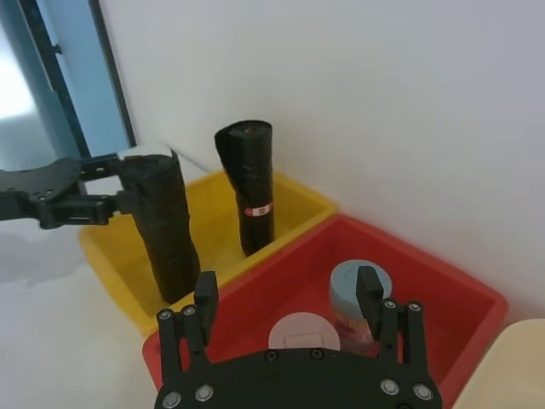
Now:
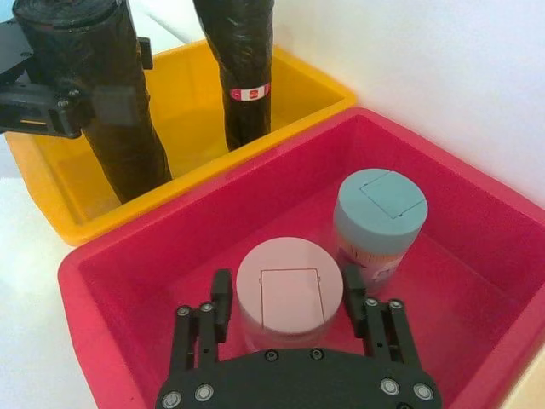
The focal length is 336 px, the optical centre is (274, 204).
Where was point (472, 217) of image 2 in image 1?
[429, 288]
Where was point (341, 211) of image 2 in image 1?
[334, 292]
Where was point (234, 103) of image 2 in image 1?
[248, 218]
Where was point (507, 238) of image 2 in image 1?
[455, 301]
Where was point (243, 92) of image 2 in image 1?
[254, 210]
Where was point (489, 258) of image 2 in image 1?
[448, 319]
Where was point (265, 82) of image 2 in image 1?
[269, 201]
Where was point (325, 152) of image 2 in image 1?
[318, 249]
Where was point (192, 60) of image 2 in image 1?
[210, 185]
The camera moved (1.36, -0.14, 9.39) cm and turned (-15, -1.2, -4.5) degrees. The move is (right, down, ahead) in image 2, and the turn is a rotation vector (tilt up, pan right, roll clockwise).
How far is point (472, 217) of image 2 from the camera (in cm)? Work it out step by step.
In image 1: (429, 288)
Lens distortion: small
With the camera's turn undone = (429, 288) rotated by (15, 1.2, 4.5) degrees = (429, 211)
Shift in x = 429 - 472 = -43 px
Pixels from centre = 429 - 274 = 155 px
Depth = (focal length * move right - pixels from centre * move ahead) / shift = (336 * 1.36 - 155 * 9.39) / (-43) = (456.96 - 1455.45) / (-43) = -998.49 / (-43) = 23.2 cm
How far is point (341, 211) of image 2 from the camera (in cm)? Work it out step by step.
In image 1: (334, 292)
Lens distortion: small
With the camera's turn undone = (334, 292) rotated by (15, 1.2, 4.5) degrees = (336, 207)
Shift in x = 336 - 341 = -5 px, too small to triangulate
Estimated depth ≈ 18.4 cm
